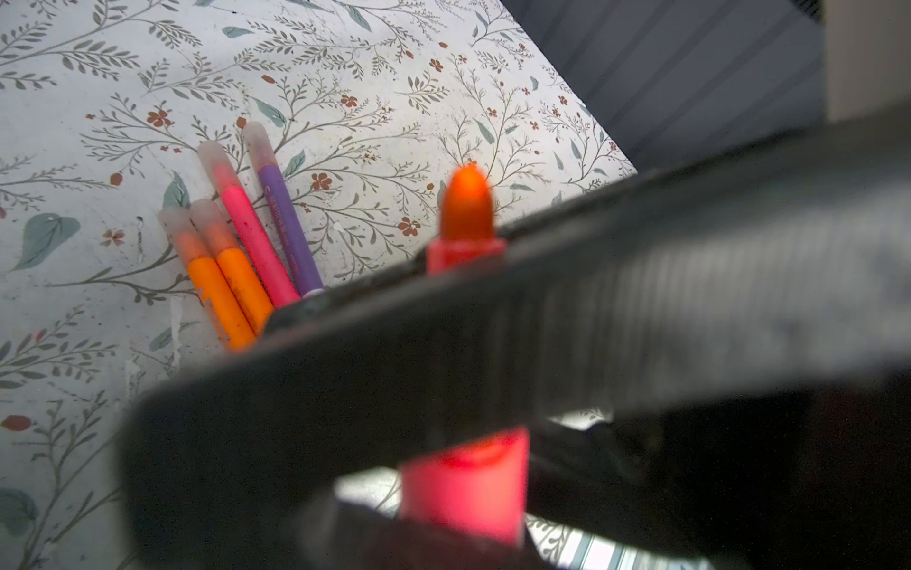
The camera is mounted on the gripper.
Tell me which way, left or right, the TCP should go for the translucent pinkish pen cap located at (254, 131).
left
What's the approach-axis offset to the translucent pinkish pen cap located at (254, 131) from the fingertips (centimeters)? Leave out the unit.
19.2
How far does the red pen sit from the gripper fingertips (centimeters)? Leave out the unit.
6.0
Along the gripper's own up/down axis, how far is the translucent pinkish pen cap located at (254, 131) from the gripper's pointing line (centimeters)?
7.7 up
